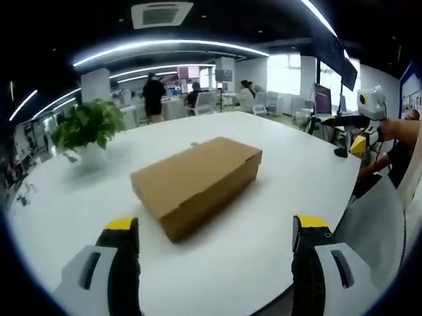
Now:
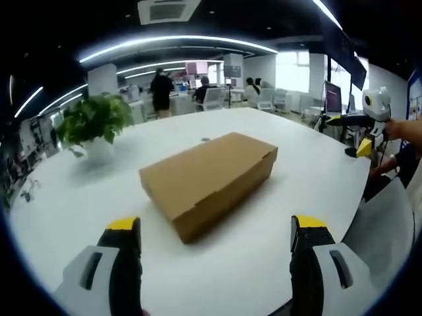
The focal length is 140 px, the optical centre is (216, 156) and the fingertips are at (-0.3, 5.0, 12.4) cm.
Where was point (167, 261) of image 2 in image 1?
[157, 259]
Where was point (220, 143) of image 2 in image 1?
[208, 148]
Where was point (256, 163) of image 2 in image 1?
[238, 166]
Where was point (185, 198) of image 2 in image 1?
[171, 199]
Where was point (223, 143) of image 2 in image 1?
[210, 147]
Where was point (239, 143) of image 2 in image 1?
[225, 147]
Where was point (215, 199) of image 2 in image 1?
[199, 200]
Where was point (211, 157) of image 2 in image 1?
[197, 161]
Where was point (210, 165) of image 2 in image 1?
[195, 169]
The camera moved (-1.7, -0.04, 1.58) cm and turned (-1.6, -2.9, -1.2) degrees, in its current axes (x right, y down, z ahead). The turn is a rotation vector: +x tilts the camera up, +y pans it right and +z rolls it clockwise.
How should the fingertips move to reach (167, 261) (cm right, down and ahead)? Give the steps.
Same point in image 1: (157, 259)
Lens distortion: too large to triangulate
Estimated depth ~ 17.9 cm
Right of the camera ~ -8.3 cm
Down from the camera ~ 18.1 cm
Offset = (right, down, depth) - fingertips = (-8.3, 18.1, 17.9) - (-0.3, 5.0, 12.4) = (-8.0, 13.1, 5.5) cm
Between the fingers? no
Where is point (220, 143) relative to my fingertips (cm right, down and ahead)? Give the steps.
Same point in image 1: (208, 148)
Lens distortion: small
Without the rotation = (208, 148) rotated by (1.6, 2.9, 1.2) degrees = (215, 144)
Parallax in x = 215 - 220 = -5 px, too small to triangulate
Estimated depth ~ 35.8 cm
Right of the camera = (x - centre x) * depth / focal length = (220 - 216) * 35.8 / 140 = 1.0 cm
Down from the camera = (y - centre y) * depth / focal length = (143 - 156) * 35.8 / 140 = -3.3 cm
Offset = (right, down, depth) - fingertips = (1.0, -3.3, 35.8) - (-0.3, 5.0, 12.4) = (1.3, -8.3, 23.4) cm
Between the fingers? no
